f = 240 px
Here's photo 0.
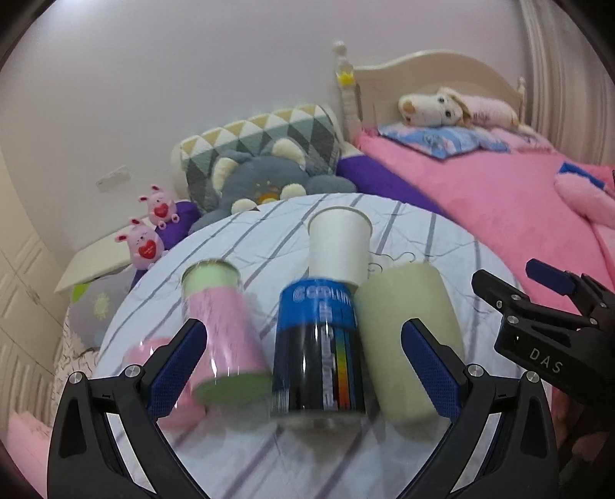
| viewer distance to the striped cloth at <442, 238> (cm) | 27.0 |
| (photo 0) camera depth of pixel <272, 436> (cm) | 14.5 |
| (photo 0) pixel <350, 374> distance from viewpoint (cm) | 13.3 |
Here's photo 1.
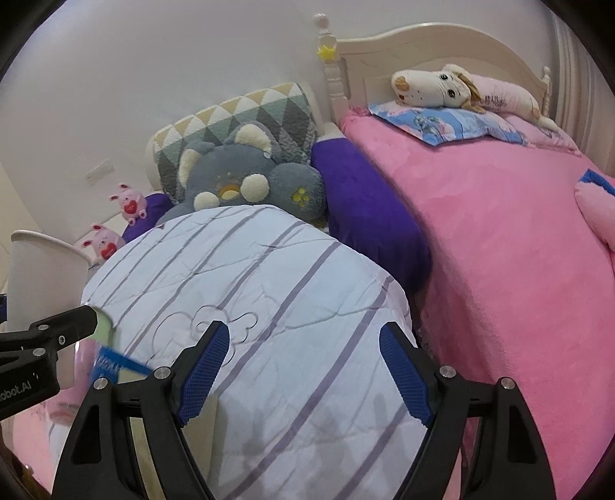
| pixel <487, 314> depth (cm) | 30.3 |
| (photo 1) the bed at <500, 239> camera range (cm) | 36.6 |
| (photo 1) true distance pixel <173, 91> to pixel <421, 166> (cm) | 101.1 |
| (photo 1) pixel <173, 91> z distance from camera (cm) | 70.7 |
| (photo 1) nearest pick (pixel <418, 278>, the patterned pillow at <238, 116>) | pixel <418, 278> |
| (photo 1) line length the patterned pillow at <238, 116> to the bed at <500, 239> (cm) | 90.9 |
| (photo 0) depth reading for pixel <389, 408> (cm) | 11.6 |
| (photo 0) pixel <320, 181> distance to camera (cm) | 80.8 |
